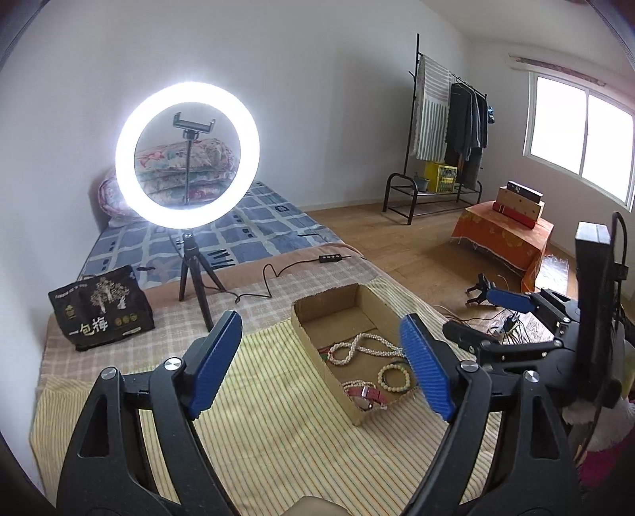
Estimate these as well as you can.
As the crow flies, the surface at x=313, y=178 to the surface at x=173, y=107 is 1.66 metres.
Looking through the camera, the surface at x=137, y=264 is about 0.64 metres away.
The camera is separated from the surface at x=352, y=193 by 2.15 metres.
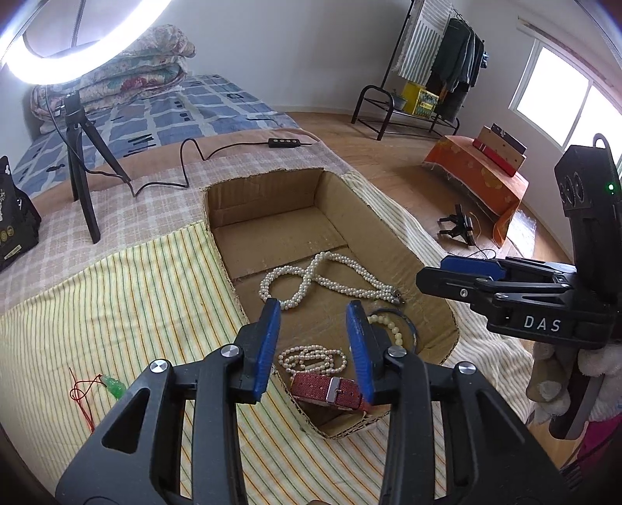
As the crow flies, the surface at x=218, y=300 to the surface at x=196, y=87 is 1.05 metres.
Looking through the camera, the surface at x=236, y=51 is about 1.06 metres away.
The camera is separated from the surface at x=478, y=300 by 0.11 metres.
